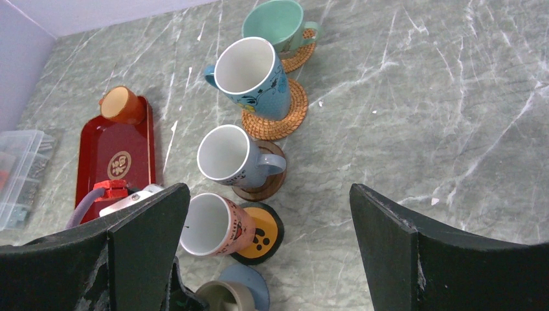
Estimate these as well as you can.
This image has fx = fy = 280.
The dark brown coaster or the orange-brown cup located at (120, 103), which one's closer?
Going with the dark brown coaster.
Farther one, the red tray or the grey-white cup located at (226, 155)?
The red tray is the farther one.
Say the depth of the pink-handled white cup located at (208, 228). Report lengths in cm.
Around 33.7 centimeters.
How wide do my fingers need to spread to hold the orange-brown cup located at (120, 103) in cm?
Best guess: 7.6 centimeters.
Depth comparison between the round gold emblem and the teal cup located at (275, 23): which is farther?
The round gold emblem, by depth.
